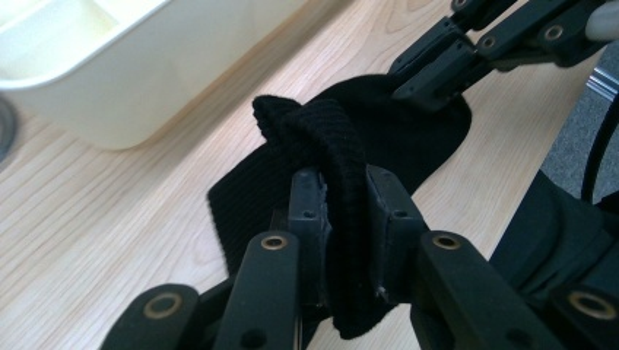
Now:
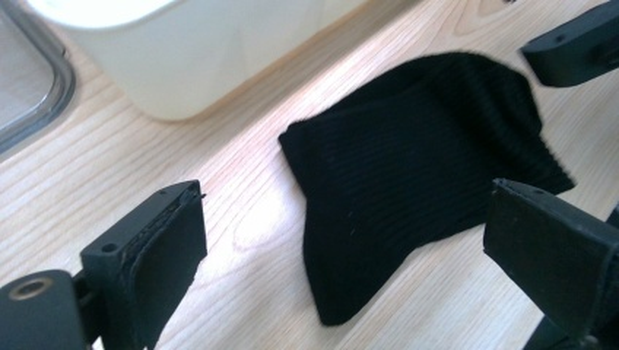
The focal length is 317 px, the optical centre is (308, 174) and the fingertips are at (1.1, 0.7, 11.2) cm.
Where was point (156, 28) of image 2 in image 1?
[87, 76]
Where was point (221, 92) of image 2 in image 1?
[165, 117]
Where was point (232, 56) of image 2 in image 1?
[170, 84]
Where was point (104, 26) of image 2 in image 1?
[39, 83]
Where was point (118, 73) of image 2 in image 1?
[59, 117]
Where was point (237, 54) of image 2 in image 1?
[174, 82]
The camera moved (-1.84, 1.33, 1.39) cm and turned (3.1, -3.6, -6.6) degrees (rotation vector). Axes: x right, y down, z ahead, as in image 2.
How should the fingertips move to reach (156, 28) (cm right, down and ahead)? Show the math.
Match in image 1: (87, 76)
Lens distortion: small
Corrected for the turn = (87, 76) rotated by (-3.1, 3.6, 6.6) degrees = (130, 76)
Shift in y = 76 - 28 = 48 px
Pixels from centre = 76 - 174 = -98 px
Depth = (focal length × move down - pixels from centre × move ahead) / shift = (317 × 1.33 - (-98) × 1.39) / 48 = (421.61 - (-136.22)) / 48 = 557.83 / 48 = 11.6 cm
Right of the camera = (x - centre x) × depth / focal length = (156 - 308) × 11.6 / 317 = -5.6 cm
Down from the camera = (y - centre y) × depth / focal length = (28 - 174) × 11.6 / 317 = -5.3 cm
Offset = (right, down, depth) - fingertips = (-5.6, -5.3, 11.6) - (1.1, 0.7, 11.2) = (-6.7, -6.0, 0.4) cm
Would closing now pinch that exact spot? no
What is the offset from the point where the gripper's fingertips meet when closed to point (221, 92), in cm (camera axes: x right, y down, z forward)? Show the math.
Match in image 1: (165, 117)
Lens distortion: small
Corrected for the turn = (165, 117) rotated by (-3.1, 3.6, 6.6) degrees = (196, 121)
Shift in y = 121 - 92 = 29 px
Pixels from centre = 121 - 174 = -53 px
Depth = (focal length × move down - pixels from centre × move ahead) / shift = (317 × 1.33 - (-53) × 1.39) / 29 = (421.61 - (-73.67)) / 29 = 495.28 / 29 = 17.1 cm
Right of the camera = (x - centre x) × depth / focal length = (221 - 308) × 17.1 / 317 = -4.7 cm
Down from the camera = (y - centre y) × depth / focal length = (92 - 174) × 17.1 / 317 = -4.4 cm
Offset = (right, down, depth) - fingertips = (-4.7, -4.4, 17.1) - (1.1, 0.7, 11.2) = (-5.8, -5.1, 5.9) cm
Would closing now pinch that exact spot? no
